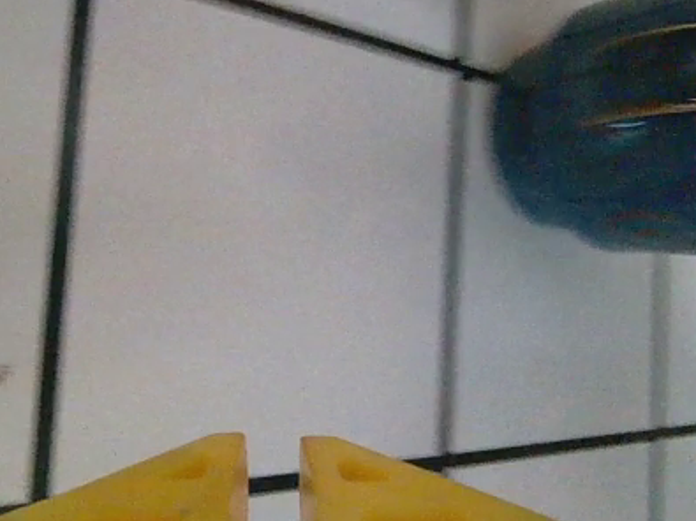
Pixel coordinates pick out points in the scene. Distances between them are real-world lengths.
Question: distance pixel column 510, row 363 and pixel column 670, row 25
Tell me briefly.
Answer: Roughly 9.4 cm.

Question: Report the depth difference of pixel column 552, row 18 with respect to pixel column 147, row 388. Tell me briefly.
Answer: Roughly 7.6 cm farther from the camera.

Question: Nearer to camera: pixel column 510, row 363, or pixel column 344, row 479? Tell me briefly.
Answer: It's pixel column 344, row 479.

